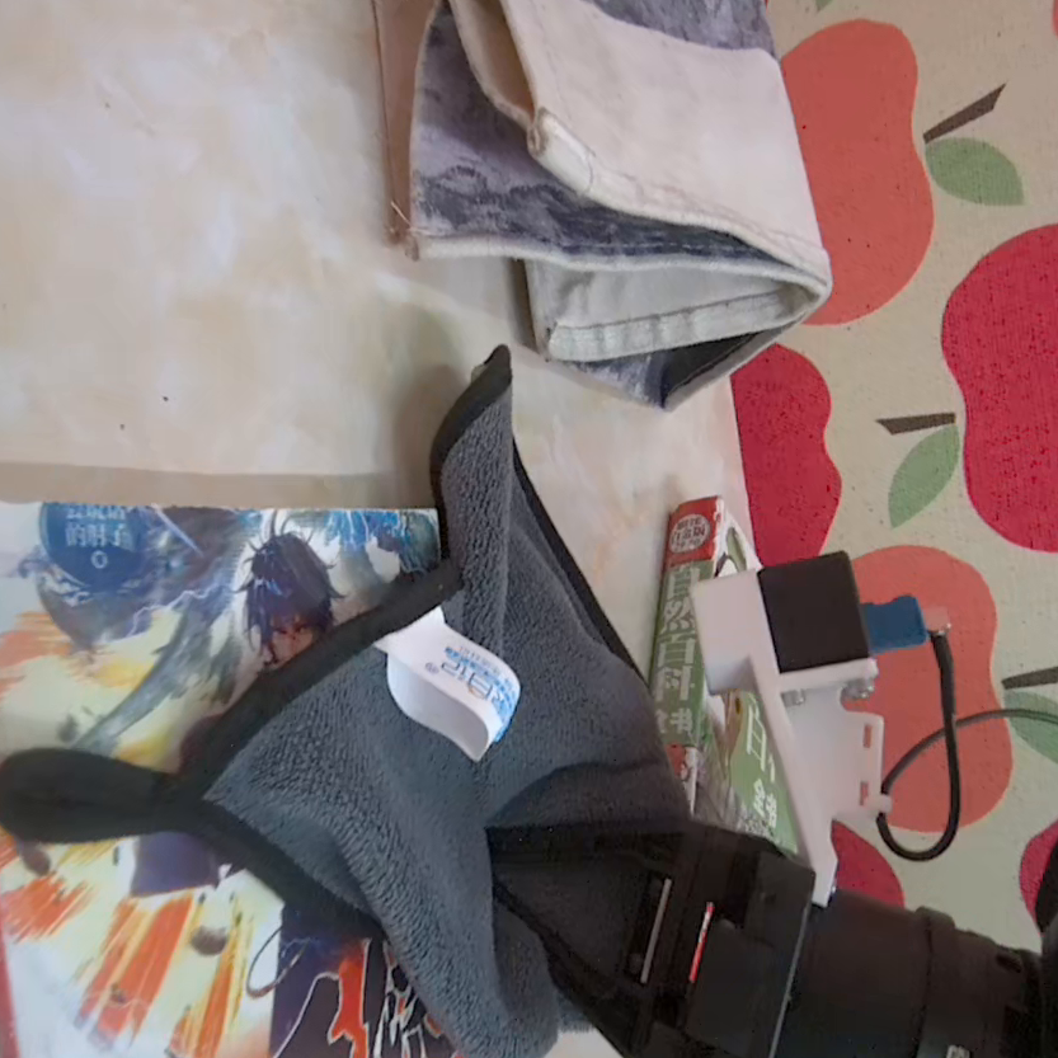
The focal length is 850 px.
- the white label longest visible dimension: 4.2 cm
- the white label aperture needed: 2.9 cm
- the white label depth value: 24.3 cm
